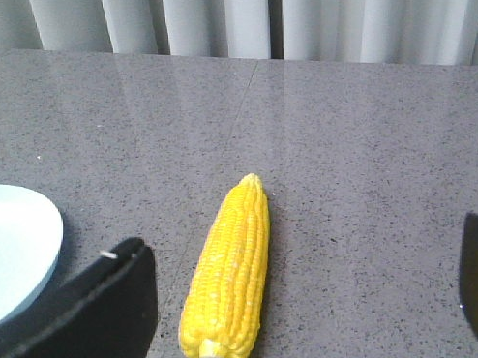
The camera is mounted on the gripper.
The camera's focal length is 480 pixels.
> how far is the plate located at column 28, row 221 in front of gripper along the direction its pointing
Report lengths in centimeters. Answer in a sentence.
The along-axis distance from the fingertips to the plate located at column 28, row 221 works out to 26.6 cm.
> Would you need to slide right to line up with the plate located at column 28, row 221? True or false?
false
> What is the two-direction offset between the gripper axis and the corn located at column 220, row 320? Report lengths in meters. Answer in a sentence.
The sideways and vertical offset from the gripper's axis to the corn located at column 220, row 320 is 0.054 m to the left and 0.137 m down.
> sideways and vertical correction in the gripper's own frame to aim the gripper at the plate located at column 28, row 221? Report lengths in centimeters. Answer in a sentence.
The in-plane displacement from the gripper axis to the plate located at column 28, row 221 amounts to 24.2 cm to the left and 14.3 cm down.
